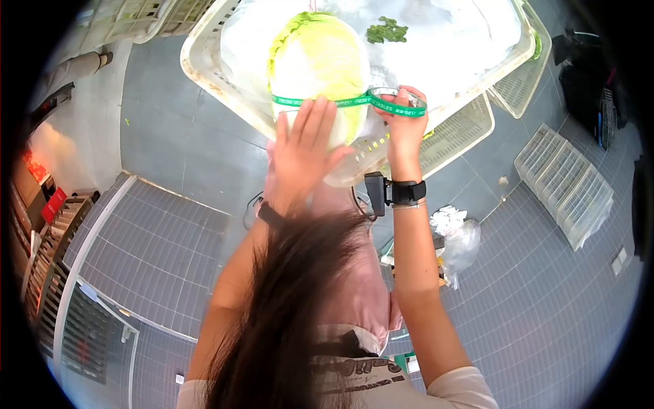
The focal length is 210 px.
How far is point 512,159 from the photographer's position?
1183mm

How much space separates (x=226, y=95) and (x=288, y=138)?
0.13m

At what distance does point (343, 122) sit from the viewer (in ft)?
0.90

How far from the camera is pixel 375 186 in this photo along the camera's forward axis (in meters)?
0.32

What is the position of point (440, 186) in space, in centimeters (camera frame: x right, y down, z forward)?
(81.1, -15.7, 135.4)

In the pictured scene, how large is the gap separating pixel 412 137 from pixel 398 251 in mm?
178

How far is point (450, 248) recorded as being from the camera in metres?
1.62

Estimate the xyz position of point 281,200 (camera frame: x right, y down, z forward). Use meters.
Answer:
(-0.078, -0.014, 0.347)

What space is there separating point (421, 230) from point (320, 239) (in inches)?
8.78

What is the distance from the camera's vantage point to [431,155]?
0.85 m

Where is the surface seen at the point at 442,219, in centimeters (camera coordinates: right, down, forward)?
(94.1, 8.8, 153.1)

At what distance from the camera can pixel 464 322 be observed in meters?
1.49

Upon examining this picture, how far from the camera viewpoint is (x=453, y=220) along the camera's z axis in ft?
5.15

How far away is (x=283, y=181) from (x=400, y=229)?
0.20 m

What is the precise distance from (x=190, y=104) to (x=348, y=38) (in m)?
1.06

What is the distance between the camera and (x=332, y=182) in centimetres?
39.9

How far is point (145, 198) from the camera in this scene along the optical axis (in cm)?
100.2

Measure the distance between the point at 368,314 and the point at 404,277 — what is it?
0.449ft
